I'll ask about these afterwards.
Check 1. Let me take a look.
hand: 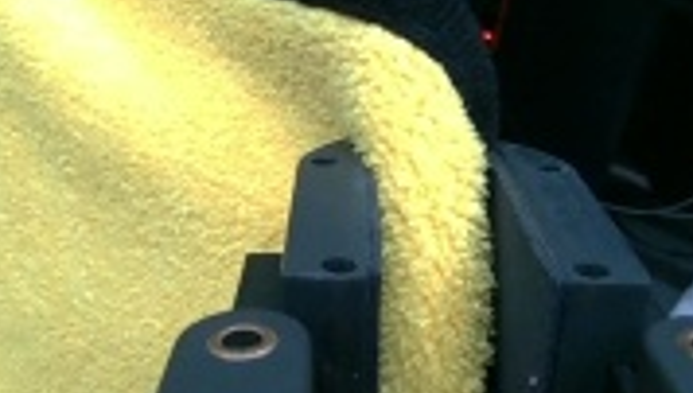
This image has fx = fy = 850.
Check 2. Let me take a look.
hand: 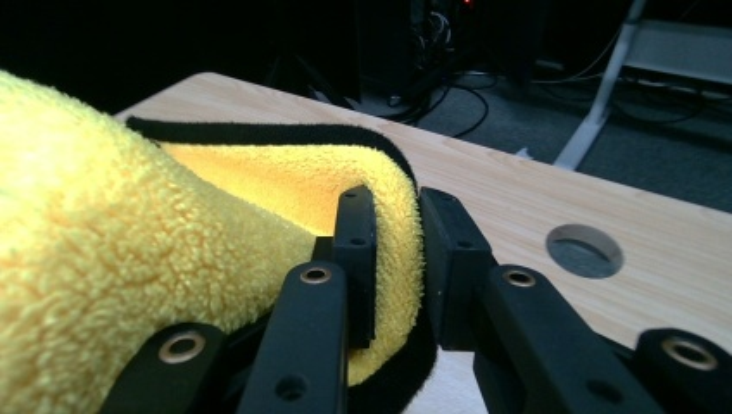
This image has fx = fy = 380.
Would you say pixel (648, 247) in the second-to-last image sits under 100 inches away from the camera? yes
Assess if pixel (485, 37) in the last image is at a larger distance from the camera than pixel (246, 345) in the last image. yes
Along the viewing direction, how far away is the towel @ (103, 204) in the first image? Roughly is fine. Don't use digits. six inches
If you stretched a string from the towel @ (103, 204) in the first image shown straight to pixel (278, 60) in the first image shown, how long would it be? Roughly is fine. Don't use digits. two inches
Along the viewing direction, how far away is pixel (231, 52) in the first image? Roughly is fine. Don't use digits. five inches
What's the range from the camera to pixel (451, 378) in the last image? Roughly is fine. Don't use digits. eight inches
